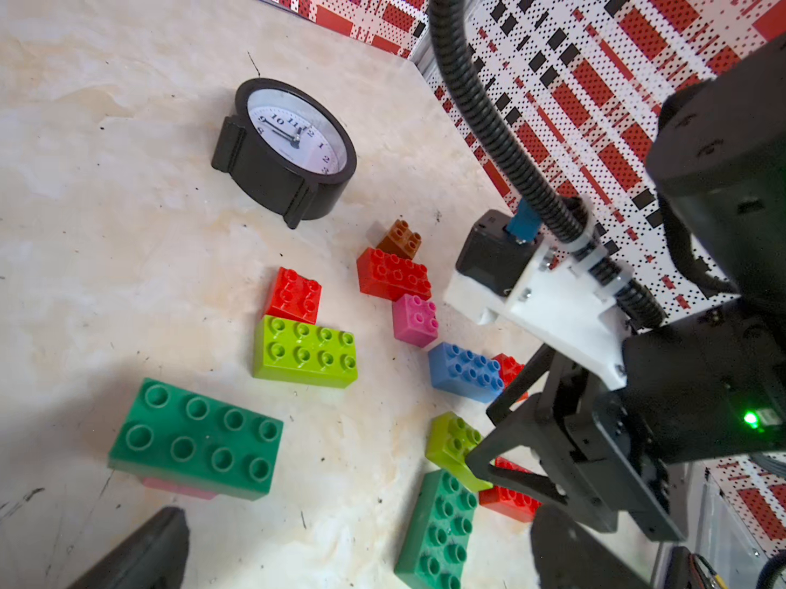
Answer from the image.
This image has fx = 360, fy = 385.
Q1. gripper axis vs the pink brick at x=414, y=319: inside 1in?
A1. no

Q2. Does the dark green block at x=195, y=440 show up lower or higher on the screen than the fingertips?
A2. higher

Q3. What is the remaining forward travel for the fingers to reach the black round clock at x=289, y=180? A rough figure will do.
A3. 22cm

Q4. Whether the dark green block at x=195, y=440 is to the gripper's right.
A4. no

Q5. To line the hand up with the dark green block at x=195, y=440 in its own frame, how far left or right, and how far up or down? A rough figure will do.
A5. left 7cm / down 2cm

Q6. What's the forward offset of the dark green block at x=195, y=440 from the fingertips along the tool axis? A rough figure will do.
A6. 5cm

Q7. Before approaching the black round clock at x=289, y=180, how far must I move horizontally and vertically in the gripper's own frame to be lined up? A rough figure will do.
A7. left 5cm / up 5cm

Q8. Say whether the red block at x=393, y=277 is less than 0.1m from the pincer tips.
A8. no

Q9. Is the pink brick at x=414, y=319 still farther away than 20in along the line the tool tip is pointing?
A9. no

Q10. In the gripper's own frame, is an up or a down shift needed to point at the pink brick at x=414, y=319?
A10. down

